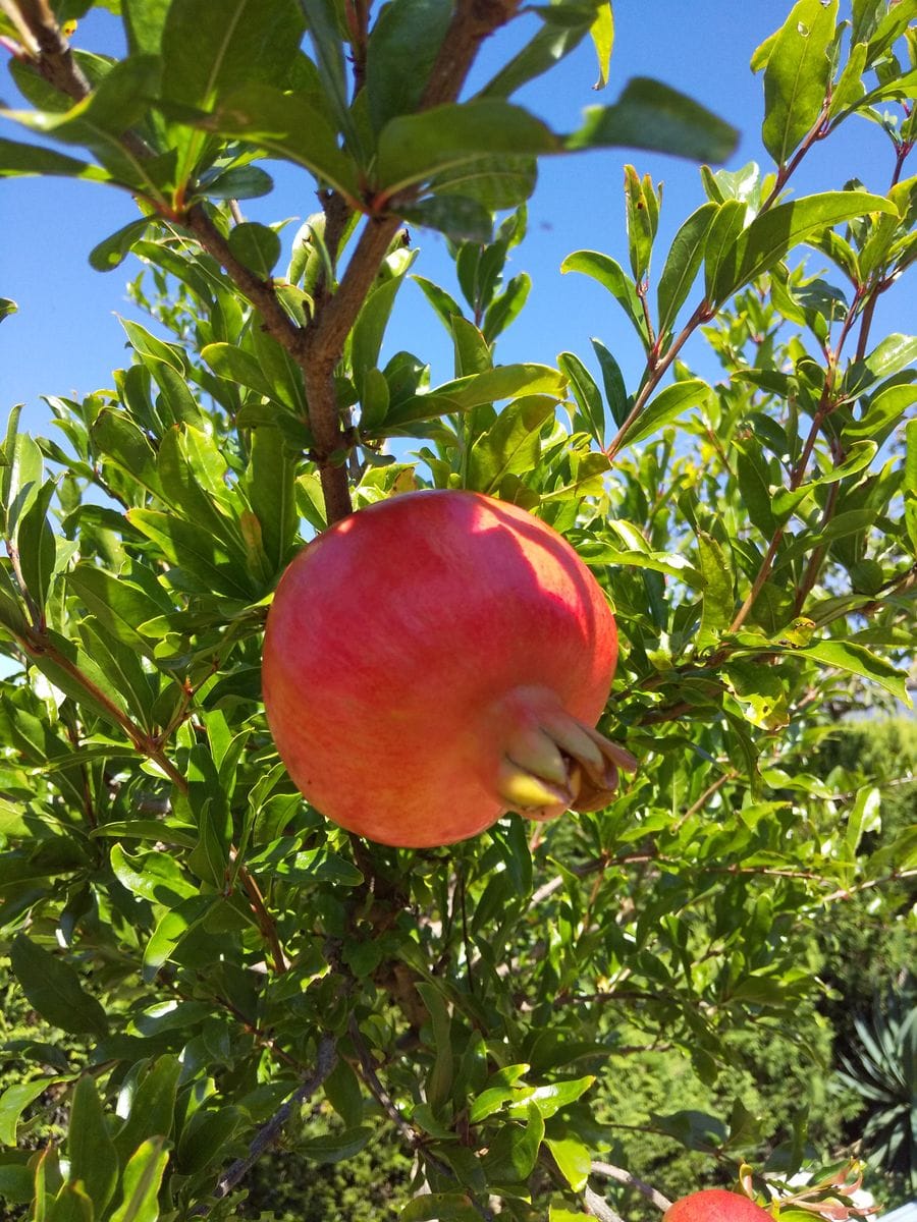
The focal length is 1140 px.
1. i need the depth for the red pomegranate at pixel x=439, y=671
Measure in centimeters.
26.5
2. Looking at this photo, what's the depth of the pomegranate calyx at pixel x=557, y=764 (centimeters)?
27.4
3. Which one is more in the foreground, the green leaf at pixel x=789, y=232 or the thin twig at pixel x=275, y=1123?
green leaf
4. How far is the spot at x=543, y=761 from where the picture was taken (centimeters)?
27.2
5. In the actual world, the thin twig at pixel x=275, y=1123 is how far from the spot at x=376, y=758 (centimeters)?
21.9
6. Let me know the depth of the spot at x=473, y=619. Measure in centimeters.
26.7
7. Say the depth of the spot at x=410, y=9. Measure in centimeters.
25.8
